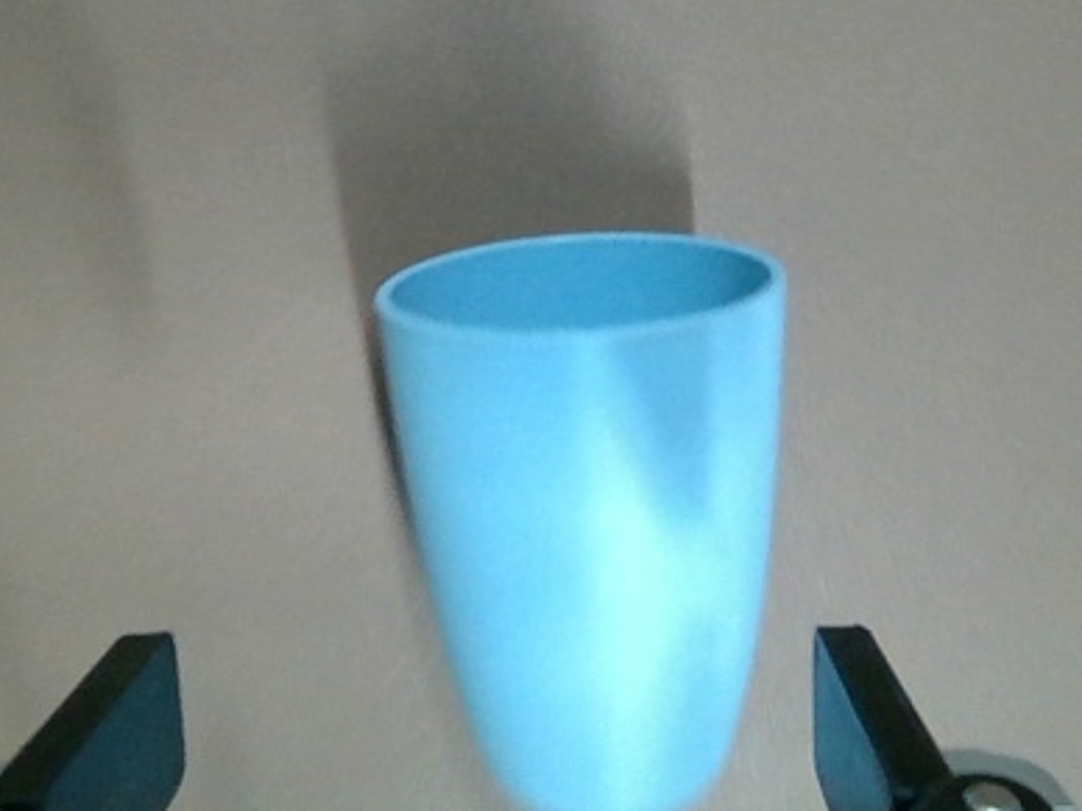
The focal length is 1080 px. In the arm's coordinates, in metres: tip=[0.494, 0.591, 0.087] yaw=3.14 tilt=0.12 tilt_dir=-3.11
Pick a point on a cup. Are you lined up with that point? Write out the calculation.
Cup: at (584, 377)
Where the gripper would land: (488, 571)
Offset right in the picture ≈ 0.016 m
Offset up in the picture ≈ 0.037 m
Picture right, in the arm's axes = (cos(yaw), sin(yaw)) = (cos(3.14), sin(3.14)) = (-1.000, 0.002)
Picture up, in the arm's axes = (-sin(yaw), cos(yaw)) = (-0.002, -1.000)
Move = offset right × picture right + offset up × picture up = 0.016 × (-1.000, 0.002) + 0.037 × (-0.002, -1.000) = (-0.016, -0.037) m
New position = tip + move = (0.494, 0.591) + (-0.016, -0.037) = (0.478, 0.554) m
Length of the move = √((-0.016)² + (-0.037)²) = 0.040 m
Lined up (within 0.02 m)? 0.040 ≥ 0.02, so no
